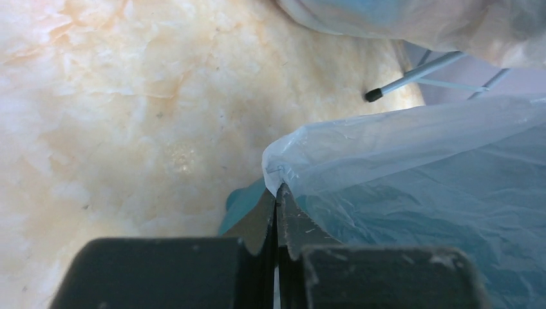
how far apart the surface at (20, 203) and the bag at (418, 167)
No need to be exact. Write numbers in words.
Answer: three hundred one millimetres
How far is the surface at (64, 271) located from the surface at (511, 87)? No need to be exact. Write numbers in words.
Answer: seven hundred seventy-two millimetres
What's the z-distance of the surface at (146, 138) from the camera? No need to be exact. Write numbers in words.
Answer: two hundred fifty-seven millimetres
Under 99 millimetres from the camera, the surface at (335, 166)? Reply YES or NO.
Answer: NO
